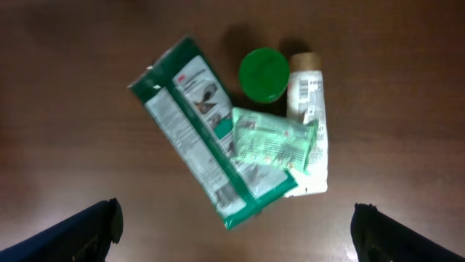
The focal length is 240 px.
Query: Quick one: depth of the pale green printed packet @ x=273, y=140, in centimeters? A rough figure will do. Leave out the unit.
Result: 33
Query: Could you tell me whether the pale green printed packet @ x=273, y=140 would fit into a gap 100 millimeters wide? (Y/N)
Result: Y.
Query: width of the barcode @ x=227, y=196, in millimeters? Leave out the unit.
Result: 33
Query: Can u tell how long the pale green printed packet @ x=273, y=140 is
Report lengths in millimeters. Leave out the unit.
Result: 114
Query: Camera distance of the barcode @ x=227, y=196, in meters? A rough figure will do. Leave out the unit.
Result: 0.39
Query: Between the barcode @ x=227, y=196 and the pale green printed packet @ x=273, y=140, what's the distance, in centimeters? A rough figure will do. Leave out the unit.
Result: 13
